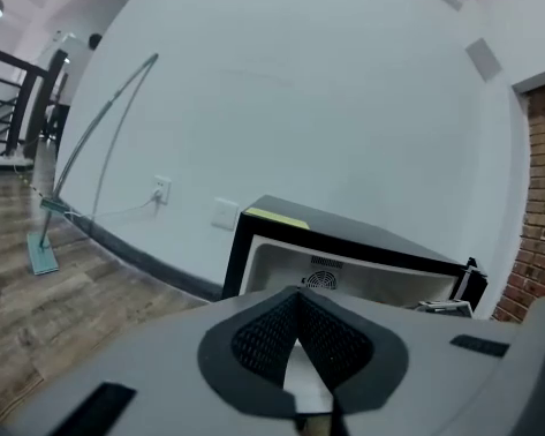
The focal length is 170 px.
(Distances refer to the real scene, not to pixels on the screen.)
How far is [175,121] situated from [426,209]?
1.02 meters

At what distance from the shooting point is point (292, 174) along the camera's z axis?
554 mm

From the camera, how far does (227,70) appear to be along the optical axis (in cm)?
52.5

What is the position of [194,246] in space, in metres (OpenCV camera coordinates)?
(-0.292, 0.107, 0.632)

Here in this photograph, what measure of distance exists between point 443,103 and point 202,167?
1.03m

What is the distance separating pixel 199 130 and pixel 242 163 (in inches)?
8.17

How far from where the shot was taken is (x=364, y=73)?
0.47 meters

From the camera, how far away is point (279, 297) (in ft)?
0.32

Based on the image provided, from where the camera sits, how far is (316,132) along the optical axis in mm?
524

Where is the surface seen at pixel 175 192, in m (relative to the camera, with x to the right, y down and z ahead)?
(-0.362, -0.091, 0.611)

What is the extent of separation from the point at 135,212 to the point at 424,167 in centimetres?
116.9

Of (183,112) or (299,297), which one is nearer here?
(299,297)

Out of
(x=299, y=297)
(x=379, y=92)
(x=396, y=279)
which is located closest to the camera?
(x=299, y=297)

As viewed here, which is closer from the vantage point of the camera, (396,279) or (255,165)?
(396,279)

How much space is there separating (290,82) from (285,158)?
0.937ft

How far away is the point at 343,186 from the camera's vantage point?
0.54 metres

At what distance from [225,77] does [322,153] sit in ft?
1.53

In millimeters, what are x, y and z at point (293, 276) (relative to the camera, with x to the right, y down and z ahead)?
(51, 150, 435)

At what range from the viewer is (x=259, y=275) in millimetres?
439

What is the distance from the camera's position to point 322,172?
0.54m

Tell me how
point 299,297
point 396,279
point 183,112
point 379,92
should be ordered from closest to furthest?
point 299,297, point 396,279, point 379,92, point 183,112

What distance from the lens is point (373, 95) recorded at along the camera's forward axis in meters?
0.48
